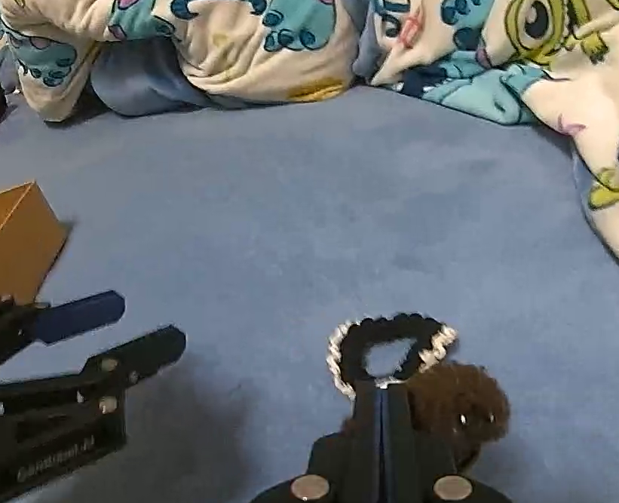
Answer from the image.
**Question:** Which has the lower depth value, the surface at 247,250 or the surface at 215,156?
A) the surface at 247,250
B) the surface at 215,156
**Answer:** A)

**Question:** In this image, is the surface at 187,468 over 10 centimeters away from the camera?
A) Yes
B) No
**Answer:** A)

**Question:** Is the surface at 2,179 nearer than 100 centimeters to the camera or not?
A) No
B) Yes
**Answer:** B)

